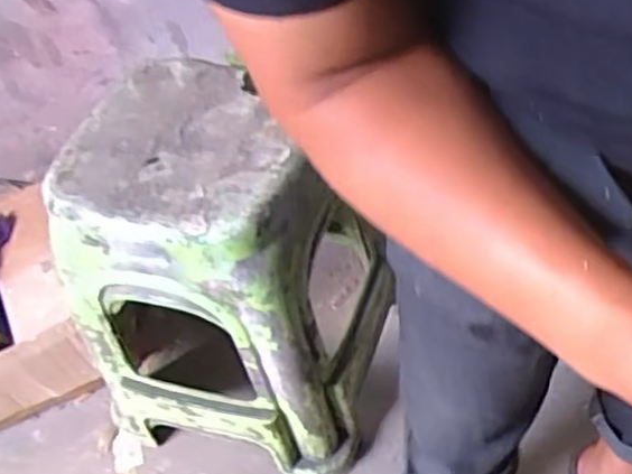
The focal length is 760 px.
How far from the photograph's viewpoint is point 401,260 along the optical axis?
0.58 metres

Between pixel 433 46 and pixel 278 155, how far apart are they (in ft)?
1.67

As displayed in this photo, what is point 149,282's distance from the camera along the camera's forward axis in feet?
2.94

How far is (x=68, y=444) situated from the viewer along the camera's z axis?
127.2cm

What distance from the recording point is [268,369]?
95.5cm

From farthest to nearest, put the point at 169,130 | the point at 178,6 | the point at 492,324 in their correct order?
the point at 178,6
the point at 169,130
the point at 492,324

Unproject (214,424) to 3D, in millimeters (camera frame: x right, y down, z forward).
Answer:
(-138, 261, 1075)

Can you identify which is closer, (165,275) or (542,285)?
(542,285)

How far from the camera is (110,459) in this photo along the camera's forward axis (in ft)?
4.08

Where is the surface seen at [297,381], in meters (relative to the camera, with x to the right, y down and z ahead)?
(-0.021, 0.184, 0.965)

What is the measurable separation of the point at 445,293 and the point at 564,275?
9.39 inches

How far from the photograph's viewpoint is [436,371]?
25.04 inches

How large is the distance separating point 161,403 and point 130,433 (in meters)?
0.20

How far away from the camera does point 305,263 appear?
0.91m

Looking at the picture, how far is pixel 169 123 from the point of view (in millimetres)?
951

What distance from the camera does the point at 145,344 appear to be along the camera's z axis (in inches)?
51.10

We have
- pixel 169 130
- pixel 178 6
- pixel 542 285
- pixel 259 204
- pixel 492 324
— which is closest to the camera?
pixel 542 285

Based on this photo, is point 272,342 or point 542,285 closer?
point 542,285

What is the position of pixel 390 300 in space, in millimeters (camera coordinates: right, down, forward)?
(117, 100, 1166)

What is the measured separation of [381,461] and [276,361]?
0.31 metres

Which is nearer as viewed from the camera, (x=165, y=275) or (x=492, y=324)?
(x=492, y=324)

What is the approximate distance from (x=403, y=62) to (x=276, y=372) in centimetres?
64.7

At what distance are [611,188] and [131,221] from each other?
60.4 cm
